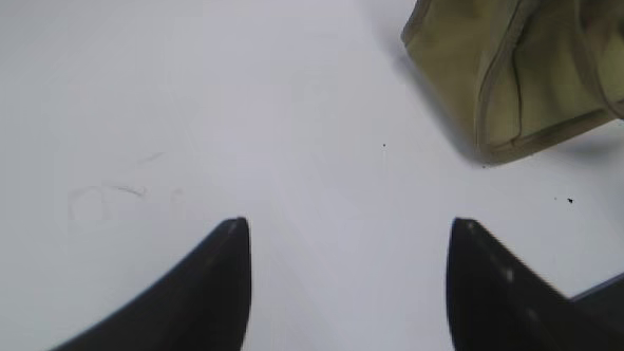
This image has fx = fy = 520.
Input: Is it a move to the right to line the TCP up with the bag located at 539,32? True or false?
Output: True.
Input: For the gripper to line up with the bag located at 539,32, what vertical move in the gripper's own frame is needed?
Output: Up by 0.5 cm.
